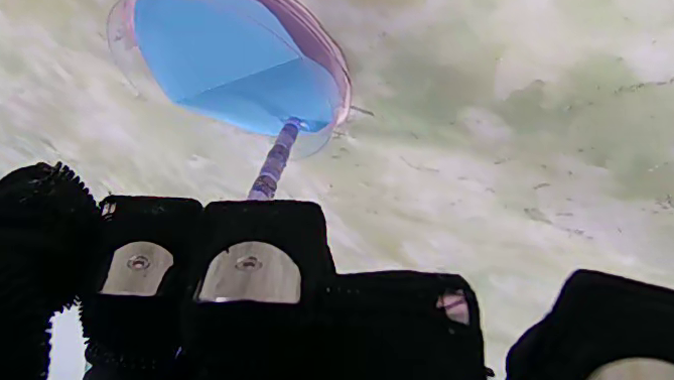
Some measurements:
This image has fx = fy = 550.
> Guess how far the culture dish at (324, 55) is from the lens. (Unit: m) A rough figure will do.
0.18
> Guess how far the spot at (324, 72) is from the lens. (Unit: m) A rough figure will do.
0.19
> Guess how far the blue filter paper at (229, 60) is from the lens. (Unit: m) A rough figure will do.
0.20
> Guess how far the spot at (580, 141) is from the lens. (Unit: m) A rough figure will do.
0.18
